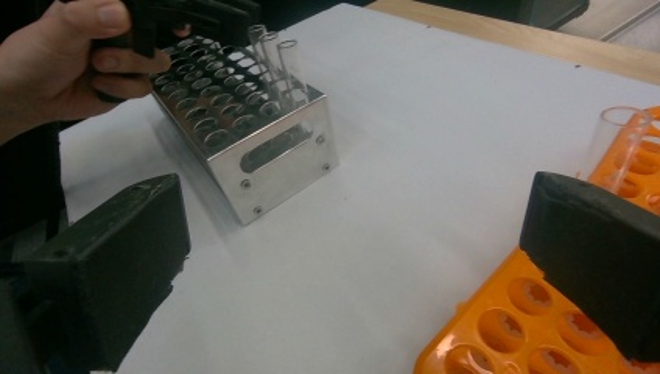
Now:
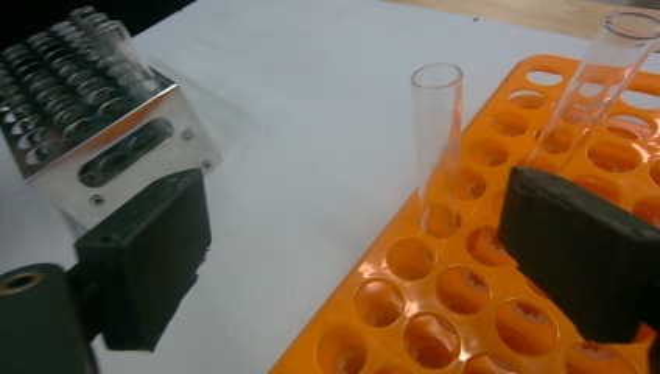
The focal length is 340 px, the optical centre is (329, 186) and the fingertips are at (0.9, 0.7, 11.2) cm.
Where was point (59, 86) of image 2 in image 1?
[216, 86]
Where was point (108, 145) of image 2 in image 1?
[266, 139]
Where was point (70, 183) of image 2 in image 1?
[233, 166]
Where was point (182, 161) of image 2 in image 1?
[312, 160]
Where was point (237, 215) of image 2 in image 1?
[356, 214]
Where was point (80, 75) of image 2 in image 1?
[233, 78]
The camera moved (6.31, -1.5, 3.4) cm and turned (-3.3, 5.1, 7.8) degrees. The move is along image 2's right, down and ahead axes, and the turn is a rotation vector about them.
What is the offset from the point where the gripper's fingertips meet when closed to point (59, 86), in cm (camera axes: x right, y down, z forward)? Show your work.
Match in image 1: (216, 86)
Lens distortion: small
With the camera's turn undone = (216, 86) rotated by (3.3, -5.1, -7.8) degrees = (164, 80)
Disparity in x = 164 − 59 = 105 px
Pixels from centre = 164 − 329 = -165 px
Depth = (focal length × move right − pixels from centre × move ahead) / disparity = (340 × 6.31 − (-165) × 3.4) / 105 = (2145.4 − (-561)) / 105 = 2706.4 / 105 = 25.8 cm
Right of the camera ≈ -20.7 cm
Down from the camera ≈ -7.7 cm
Offset = (right, down, depth) − fingertips = (-20.7, -7.7, 25.8) − (0.9, 0.7, 11.2) = (-21.6, -8.4, 14.6) cm
Between the fingers? no
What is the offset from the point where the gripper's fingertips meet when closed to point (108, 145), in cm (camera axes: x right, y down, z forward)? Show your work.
Match in image 1: (266, 139)
Lens distortion: small
With the camera's turn undone = (266, 139) rotated by (3.3, -5.1, -7.8) degrees = (226, 129)
Disparity in x = 226 − 108 = 118 px
Pixels from centre = 226 − 329 = -103 px
Depth = (focal length × move right − pixels from centre × move ahead) / disparity = (340 × 6.31 − (-103) × 3.4) / 118 = (2145.4 − (-350.2)) / 118 = 2495.6 / 118 = 21.1 cm
Right of the camera ≈ -13.9 cm
Down from the camera ≈ -2.6 cm
Offset = (right, down, depth) − fingertips = (-13.9, -2.6, 21.1) − (0.9, 0.7, 11.2) = (-14.8, -3.3, 9.9) cm
Between the fingers? no
